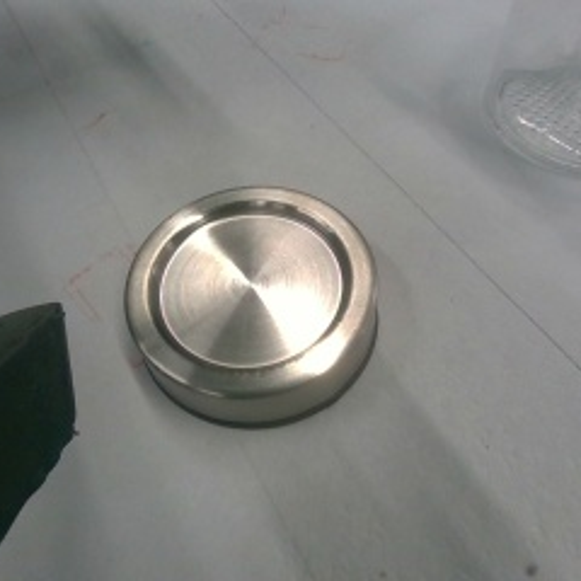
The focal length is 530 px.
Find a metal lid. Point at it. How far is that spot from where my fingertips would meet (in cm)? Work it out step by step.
Where the fingertips would meet: at (321, 320), depth ≈ 11.2 cm
Metal lid: at (250, 296), depth ≈ 14.7 cm
Ahead = object depth − fingertip depth = 14.7 − 11.2 = 3.5 cm
Right of the fingertips ≈ -1.7 cm
Down from the fingertips ≈ -0.5 cm
Distance = √(ahead² + right² + down²) = √(3.5² + (-1.7)² + (-0.5)²) = 3.9 cm
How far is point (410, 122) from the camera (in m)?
0.208
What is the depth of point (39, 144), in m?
0.215
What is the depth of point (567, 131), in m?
0.199
